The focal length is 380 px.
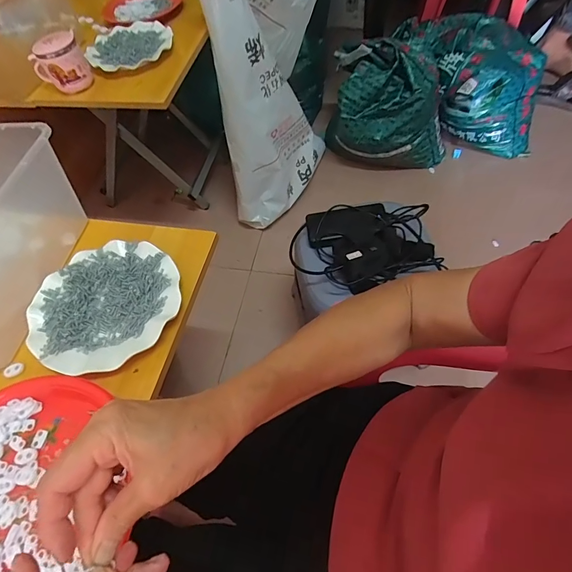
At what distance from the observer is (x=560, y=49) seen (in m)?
1.097

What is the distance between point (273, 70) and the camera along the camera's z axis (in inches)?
34.81

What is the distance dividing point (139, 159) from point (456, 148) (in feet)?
3.072

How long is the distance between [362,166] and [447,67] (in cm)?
33.1

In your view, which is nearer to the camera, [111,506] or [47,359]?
[111,506]

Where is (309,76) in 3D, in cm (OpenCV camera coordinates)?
(7.5, -66.4, 120.2)

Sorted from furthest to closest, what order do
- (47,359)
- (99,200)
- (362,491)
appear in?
(99,200) > (47,359) > (362,491)

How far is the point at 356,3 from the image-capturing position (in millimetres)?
1455

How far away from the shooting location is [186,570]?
39.5 centimetres

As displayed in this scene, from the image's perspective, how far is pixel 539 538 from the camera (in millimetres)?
197

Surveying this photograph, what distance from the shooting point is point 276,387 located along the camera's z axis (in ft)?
0.937

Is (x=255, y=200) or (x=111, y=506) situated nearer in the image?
(x=111, y=506)

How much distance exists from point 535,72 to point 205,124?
0.927m

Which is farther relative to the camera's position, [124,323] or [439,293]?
[124,323]

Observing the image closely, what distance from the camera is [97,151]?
1.077 metres

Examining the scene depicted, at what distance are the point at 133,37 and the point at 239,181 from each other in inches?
15.13

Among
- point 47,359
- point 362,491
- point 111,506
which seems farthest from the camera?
point 47,359

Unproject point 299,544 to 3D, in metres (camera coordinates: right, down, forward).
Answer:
(0.015, 0.292, 0.428)

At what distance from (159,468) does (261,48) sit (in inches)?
34.26

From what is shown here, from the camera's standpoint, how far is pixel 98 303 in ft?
1.589

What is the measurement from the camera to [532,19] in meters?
1.342

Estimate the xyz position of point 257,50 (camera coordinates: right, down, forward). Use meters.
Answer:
(-0.061, -0.507, 0.817)

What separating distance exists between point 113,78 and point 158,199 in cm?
52.6
